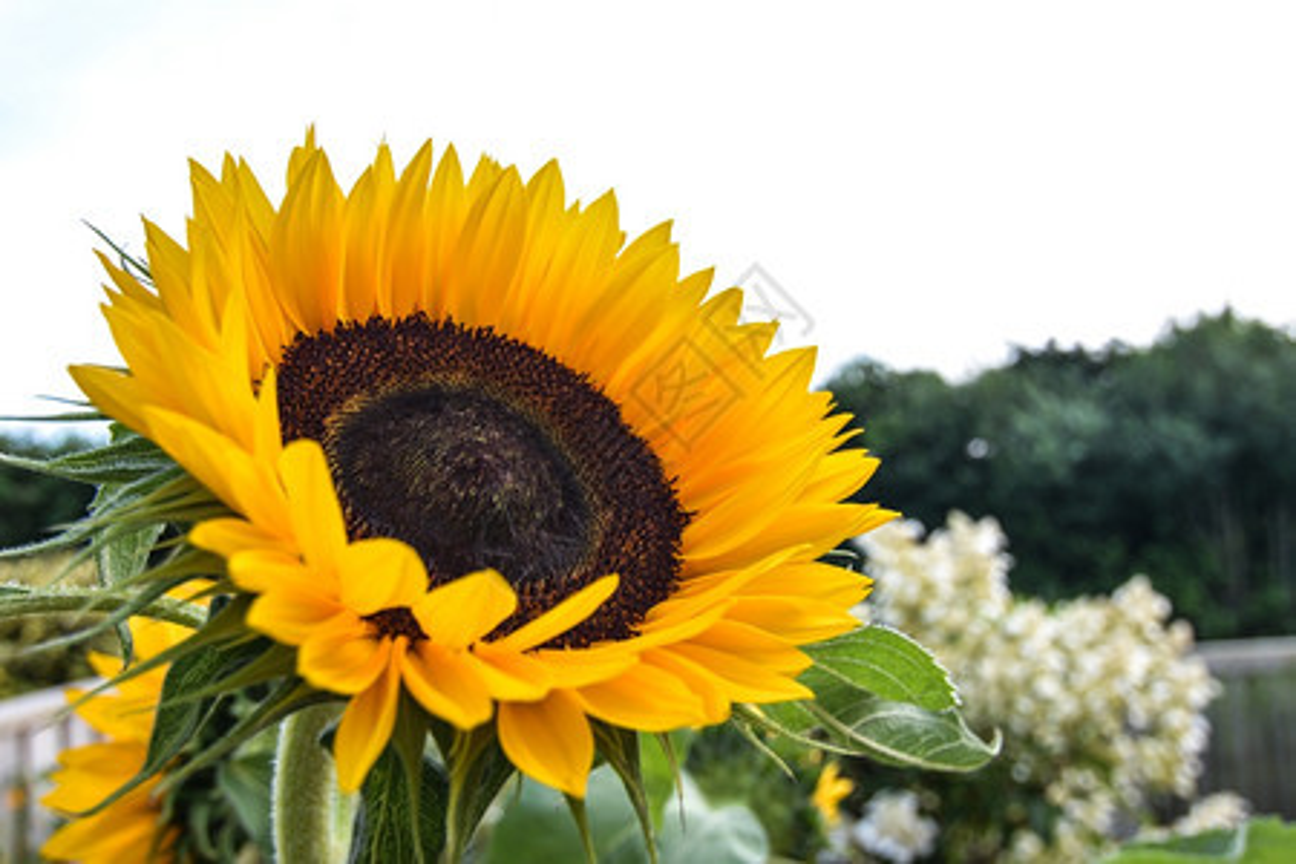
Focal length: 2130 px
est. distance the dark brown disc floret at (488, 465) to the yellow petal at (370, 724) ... 0.122 m
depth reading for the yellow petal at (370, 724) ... 0.390 m
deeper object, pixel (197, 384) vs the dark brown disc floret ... the dark brown disc floret
